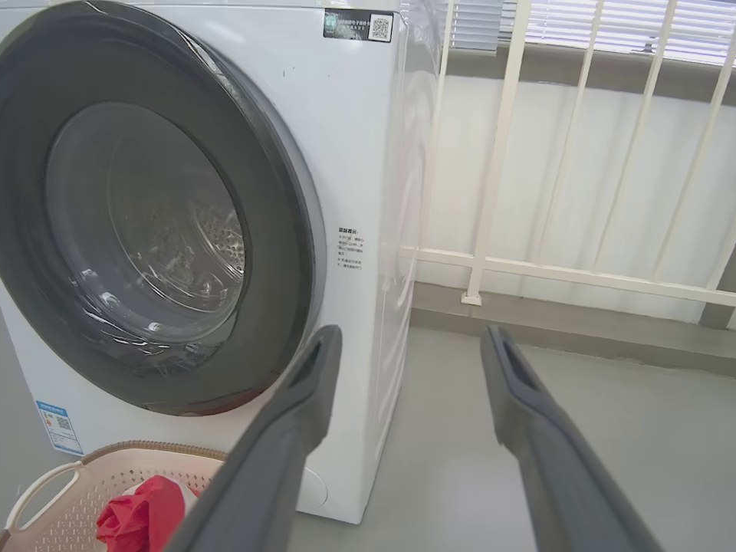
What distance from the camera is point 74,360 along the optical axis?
559 millimetres

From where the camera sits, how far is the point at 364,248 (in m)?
0.44

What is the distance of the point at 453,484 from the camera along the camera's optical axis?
2.292ft

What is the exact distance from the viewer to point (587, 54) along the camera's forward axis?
3.637ft

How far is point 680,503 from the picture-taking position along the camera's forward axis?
654 millimetres

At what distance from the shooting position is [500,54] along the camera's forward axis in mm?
1205

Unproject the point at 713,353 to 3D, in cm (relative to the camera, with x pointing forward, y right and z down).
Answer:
(110.6, 112.5, 24.7)

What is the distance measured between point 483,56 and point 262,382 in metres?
1.22

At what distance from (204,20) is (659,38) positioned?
1.23m

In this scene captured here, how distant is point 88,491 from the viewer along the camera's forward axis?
0.55 metres

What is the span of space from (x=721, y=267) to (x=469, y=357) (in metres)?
0.94

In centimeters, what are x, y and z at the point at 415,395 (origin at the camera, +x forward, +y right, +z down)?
(95.7, 12.0, 31.3)

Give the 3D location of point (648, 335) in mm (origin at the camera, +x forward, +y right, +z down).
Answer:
(1198, 958, 201)

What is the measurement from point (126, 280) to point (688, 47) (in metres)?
1.51

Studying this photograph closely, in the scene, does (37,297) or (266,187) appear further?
(37,297)

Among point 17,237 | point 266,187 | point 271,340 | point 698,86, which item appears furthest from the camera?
point 698,86

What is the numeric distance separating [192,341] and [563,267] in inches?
49.03

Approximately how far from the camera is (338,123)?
0.40m

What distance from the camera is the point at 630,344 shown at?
1150mm

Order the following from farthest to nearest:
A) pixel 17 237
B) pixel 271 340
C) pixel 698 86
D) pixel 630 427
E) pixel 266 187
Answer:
pixel 698 86 > pixel 630 427 > pixel 17 237 > pixel 271 340 > pixel 266 187

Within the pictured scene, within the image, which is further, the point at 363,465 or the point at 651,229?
the point at 651,229

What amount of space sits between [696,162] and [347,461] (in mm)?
1297

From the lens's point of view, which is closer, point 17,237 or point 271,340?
point 271,340
